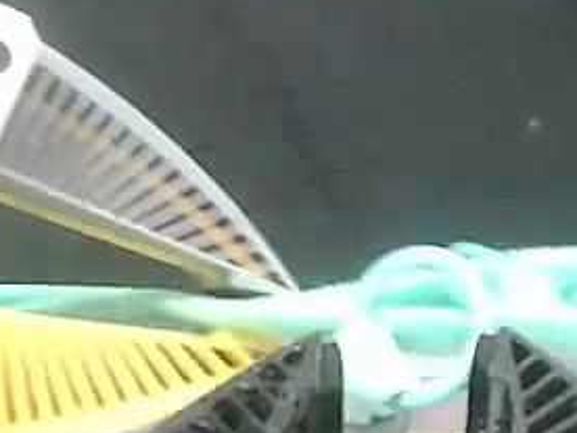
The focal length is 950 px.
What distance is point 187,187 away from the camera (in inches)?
6.80

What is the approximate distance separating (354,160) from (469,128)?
0.057m

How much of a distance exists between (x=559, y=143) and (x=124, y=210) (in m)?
0.288

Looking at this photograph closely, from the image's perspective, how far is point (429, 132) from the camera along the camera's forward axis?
15.89 inches

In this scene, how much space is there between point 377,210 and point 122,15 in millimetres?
135

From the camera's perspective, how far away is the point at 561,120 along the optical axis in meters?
0.419

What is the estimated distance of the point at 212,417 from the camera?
0.376 feet

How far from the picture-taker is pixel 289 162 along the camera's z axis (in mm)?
386

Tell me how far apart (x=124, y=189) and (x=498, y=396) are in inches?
3.01

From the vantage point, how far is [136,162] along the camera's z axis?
0.549 feet

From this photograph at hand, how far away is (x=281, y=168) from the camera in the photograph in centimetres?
38.4

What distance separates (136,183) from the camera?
168 millimetres

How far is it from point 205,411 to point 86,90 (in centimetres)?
6.6

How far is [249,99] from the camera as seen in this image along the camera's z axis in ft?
1.303

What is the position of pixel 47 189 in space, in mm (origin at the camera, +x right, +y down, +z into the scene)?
(-39, -4, 160)

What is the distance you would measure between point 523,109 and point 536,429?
0.328m

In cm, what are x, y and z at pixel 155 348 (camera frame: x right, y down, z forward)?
(-2.3, 2.3, 17.3)

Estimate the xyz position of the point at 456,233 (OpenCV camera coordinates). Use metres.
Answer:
(0.068, 0.007, 0.382)
